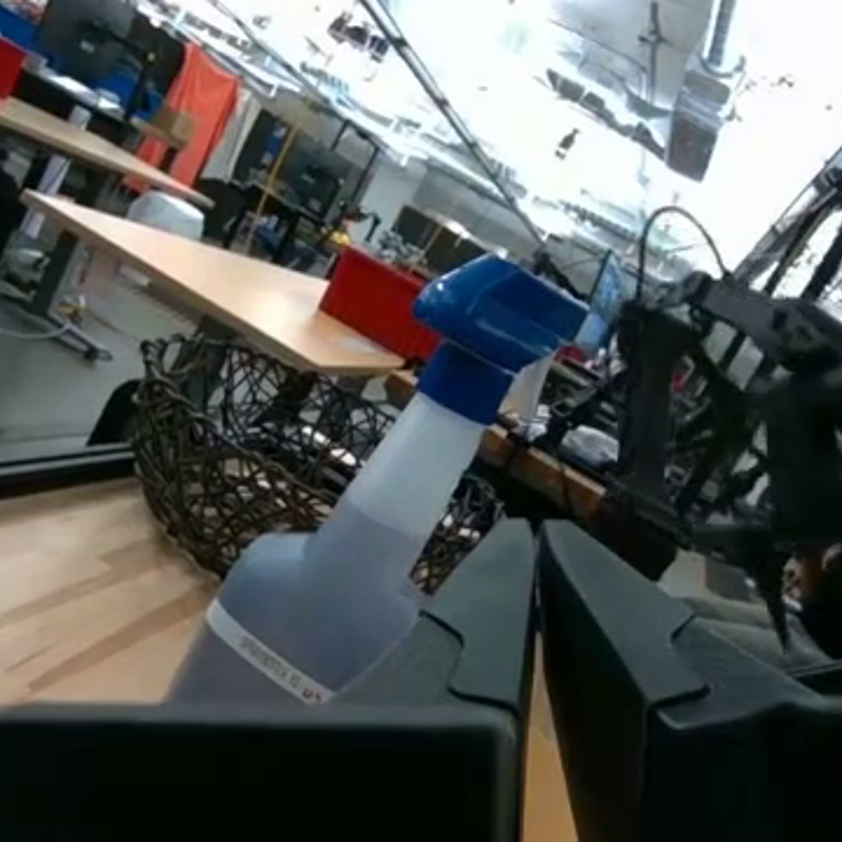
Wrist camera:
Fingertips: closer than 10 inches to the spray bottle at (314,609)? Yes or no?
Yes
